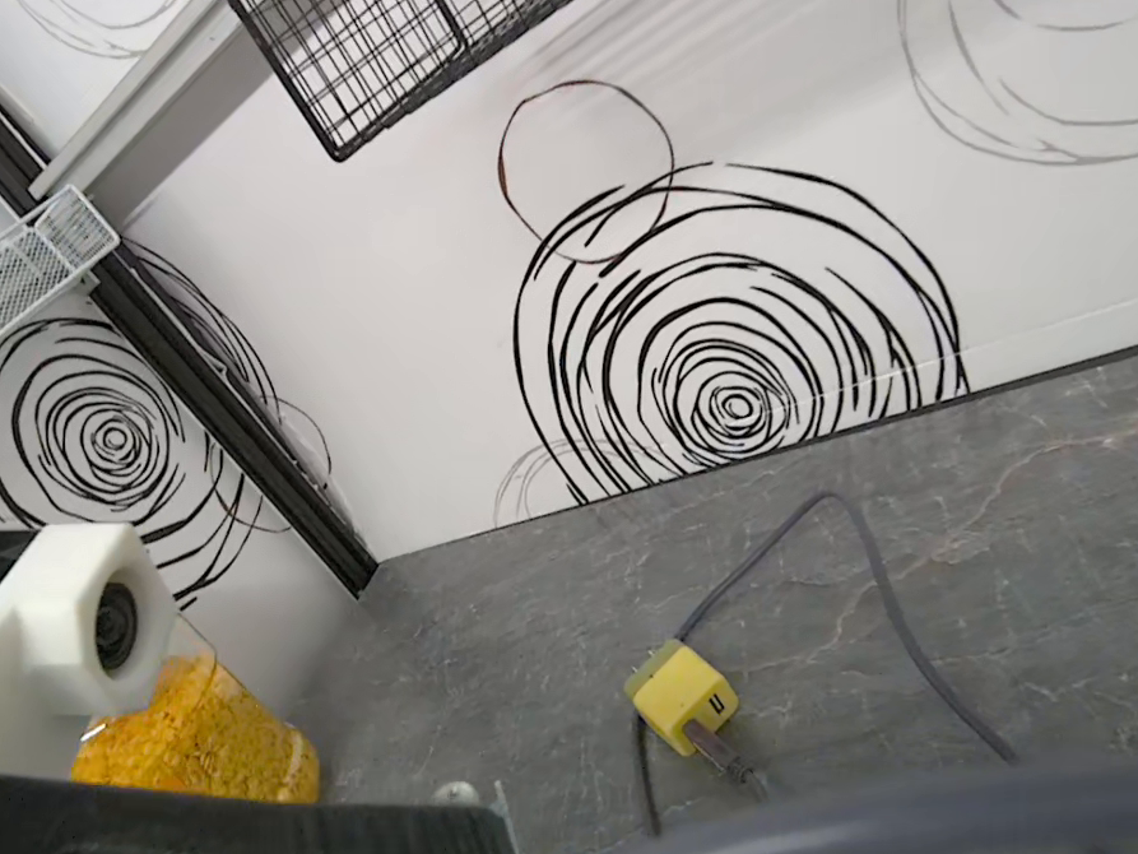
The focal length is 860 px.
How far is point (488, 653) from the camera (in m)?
0.61
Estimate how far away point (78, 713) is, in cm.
17.5
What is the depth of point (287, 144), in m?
0.65
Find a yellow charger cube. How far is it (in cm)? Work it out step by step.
Position in the image: (678, 691)
Edge pixels: (643, 663), (717, 729)
Size in pixels = sqrt((717 - 643)**2 + (729 - 663)**2) = 99 px
True size ~ 4.8 cm
Distance = focal length * true size / size in pixels = 860 * 4.8 / 99 = 41.7 cm
